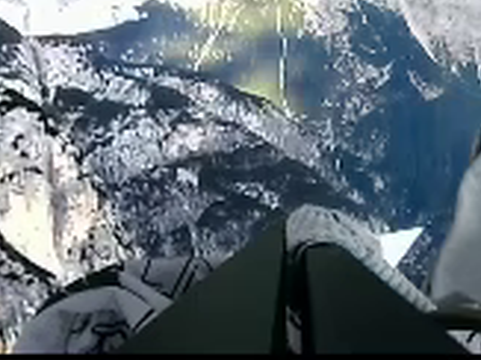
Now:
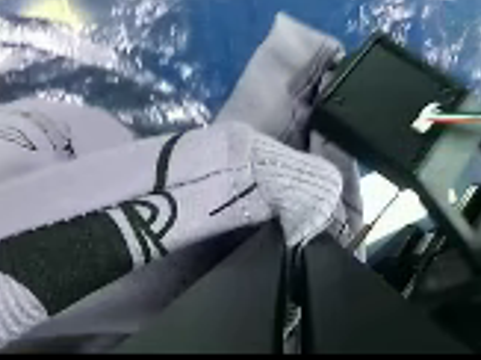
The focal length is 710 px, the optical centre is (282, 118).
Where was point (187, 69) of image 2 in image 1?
[379, 180]
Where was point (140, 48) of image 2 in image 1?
[341, 149]
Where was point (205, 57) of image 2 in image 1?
[397, 170]
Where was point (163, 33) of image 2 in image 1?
[365, 136]
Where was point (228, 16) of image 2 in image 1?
[424, 127]
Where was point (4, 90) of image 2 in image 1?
[208, 174]
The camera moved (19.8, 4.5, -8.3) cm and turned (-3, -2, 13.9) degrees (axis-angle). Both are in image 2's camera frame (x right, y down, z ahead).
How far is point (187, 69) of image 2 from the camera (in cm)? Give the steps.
Match in image 1: (379, 180)
Lens distortion: small
Corrected for the turn = (379, 180) rotated by (3, 2, -13.9) degrees = (412, 115)
Disparity in x = 412 − 187 = 225 px
Pixels from centre = 412 − 282 = 130 px
Depth = (focal length × move right − pixels from centre × move ahead) / disparity = (710 × 19.8 − 130 × (-8.3)) / 225 = (14058 − (-1079)) / 225 = 15137 / 225 = 67.3 cm
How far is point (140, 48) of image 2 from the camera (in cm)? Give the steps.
Match in image 1: (341, 149)
Lens distortion: small
Corrected for the turn = (341, 149) rotated by (3, 2, -13.9) degrees = (367, 94)
Disparity in x = 367 − 140 = 227 px
Pixels from centre = 367 − 282 = 85 px
Depth = (focal length × move right − pixels from centre × move ahead) / disparity = (710 × 19.8 − 85 × (-8.3)) / 227 = (14058 − (-705.5)) / 227 = 14763.5 / 227 = 65.0 cm
